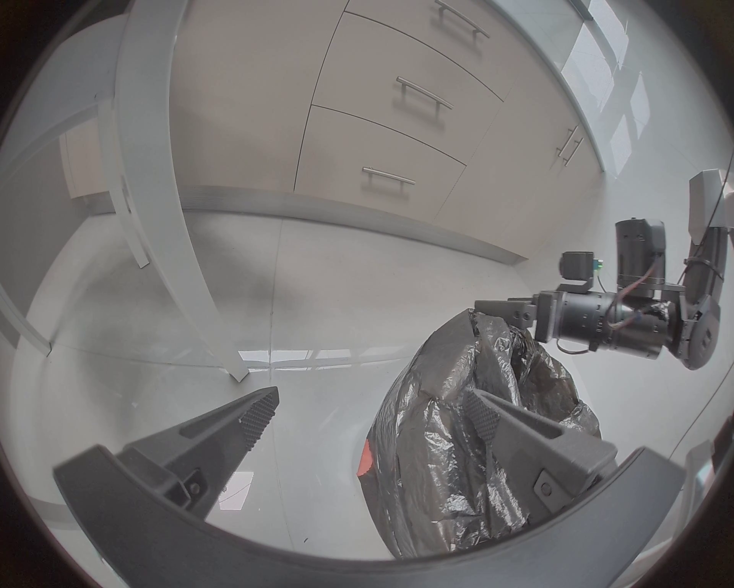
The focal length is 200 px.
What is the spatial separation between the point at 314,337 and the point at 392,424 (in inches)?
11.17

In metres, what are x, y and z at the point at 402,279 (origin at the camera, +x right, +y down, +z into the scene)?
(0.104, -0.044, 0.577)

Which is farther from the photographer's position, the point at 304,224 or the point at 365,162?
the point at 304,224

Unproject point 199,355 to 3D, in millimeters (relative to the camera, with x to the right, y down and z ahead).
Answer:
(-279, 101, 261)

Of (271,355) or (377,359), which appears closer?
(271,355)

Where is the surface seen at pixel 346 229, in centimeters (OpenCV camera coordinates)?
(-6.9, -22.2, 64.9)

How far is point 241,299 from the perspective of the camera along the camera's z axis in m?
0.360

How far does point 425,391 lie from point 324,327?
30.5 cm

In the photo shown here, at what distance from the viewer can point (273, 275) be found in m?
0.424

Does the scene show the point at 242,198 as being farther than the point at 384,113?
Yes

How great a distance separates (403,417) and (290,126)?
537 millimetres

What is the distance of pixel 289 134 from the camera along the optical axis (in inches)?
13.86

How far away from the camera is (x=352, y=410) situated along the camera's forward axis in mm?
305

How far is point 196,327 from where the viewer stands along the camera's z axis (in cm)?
14.2

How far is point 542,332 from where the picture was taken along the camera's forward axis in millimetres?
151

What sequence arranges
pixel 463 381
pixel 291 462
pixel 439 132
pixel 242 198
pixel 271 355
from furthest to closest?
pixel 242 198, pixel 439 132, pixel 271 355, pixel 291 462, pixel 463 381

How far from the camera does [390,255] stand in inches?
25.07

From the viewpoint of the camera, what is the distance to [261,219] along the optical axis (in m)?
0.536

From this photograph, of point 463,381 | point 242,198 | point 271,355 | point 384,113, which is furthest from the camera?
point 242,198

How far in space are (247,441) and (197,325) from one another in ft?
0.434

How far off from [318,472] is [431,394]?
0.260 meters

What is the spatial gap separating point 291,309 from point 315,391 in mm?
170

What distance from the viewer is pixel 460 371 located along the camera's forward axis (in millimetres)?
110
